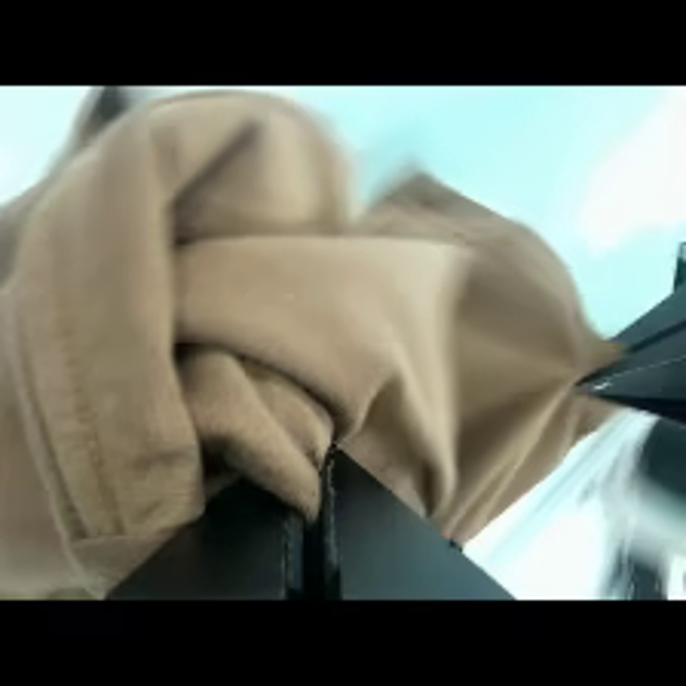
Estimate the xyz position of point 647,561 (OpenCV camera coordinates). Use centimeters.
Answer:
(29.0, 18.3, 65.0)

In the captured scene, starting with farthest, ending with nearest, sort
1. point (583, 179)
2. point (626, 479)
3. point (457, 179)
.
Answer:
point (626, 479), point (583, 179), point (457, 179)

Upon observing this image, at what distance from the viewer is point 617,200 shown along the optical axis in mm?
543

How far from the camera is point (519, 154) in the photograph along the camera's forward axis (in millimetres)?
449

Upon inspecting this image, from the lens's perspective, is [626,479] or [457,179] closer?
[457,179]

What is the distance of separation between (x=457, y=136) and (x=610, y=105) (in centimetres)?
17.9

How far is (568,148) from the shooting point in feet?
1.594

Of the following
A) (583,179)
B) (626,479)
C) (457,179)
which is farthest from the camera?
(626,479)

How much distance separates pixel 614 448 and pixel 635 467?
0.161 feet

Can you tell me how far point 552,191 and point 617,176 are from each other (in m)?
0.091

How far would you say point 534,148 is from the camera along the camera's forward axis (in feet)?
1.505

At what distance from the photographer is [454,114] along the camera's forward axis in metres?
0.404

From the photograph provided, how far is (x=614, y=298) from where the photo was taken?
1.843 feet

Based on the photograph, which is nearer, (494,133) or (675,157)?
(494,133)

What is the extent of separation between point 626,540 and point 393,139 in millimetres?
442

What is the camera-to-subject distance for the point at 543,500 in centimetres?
53.2

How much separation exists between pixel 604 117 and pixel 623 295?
13.8 centimetres

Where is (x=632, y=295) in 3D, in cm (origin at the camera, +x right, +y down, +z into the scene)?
(24.8, -4.7, 58.4)

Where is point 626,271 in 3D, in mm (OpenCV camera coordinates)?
(237, -65, 570)

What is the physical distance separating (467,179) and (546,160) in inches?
3.43

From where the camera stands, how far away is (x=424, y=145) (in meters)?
0.388

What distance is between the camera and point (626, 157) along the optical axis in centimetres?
54.3
